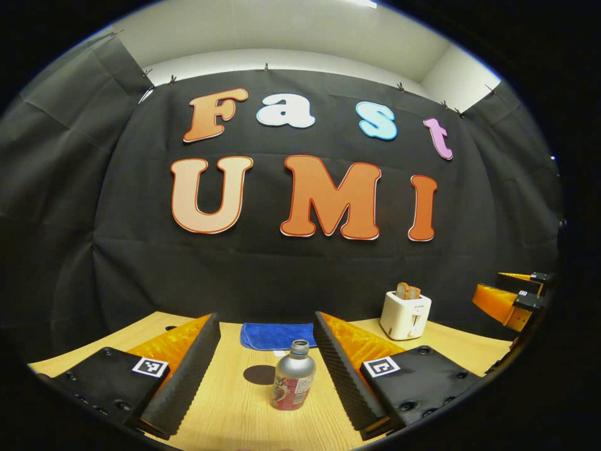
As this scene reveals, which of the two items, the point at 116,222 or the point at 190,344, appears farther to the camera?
the point at 116,222

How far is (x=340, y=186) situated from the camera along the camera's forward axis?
71.0 cm

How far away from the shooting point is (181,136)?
26.00 inches

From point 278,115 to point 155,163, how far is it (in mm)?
565

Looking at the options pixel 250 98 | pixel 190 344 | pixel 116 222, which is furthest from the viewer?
pixel 250 98

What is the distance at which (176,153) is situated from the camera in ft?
2.122

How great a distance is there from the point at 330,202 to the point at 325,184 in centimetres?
7.6

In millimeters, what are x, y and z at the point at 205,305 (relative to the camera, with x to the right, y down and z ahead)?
(-336, 334, 615)

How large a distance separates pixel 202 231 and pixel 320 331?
0.614 metres

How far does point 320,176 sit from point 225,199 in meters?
0.350

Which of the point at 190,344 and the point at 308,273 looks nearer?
the point at 190,344

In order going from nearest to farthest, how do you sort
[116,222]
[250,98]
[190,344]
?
[190,344], [116,222], [250,98]

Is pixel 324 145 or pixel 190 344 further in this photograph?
pixel 324 145

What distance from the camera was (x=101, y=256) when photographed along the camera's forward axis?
1.735 ft

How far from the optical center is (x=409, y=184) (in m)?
0.783

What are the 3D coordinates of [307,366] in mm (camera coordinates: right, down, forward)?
(23, 236, 228)

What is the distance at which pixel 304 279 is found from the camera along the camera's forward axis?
687 millimetres

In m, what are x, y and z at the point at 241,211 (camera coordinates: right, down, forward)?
(-0.197, -0.054, 0.648)

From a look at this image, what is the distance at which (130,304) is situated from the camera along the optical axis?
1.802 ft

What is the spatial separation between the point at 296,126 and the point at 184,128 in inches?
19.07

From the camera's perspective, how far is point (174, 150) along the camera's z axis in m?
0.648

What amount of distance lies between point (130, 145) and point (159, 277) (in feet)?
2.302

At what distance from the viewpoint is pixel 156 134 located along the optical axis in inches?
25.01
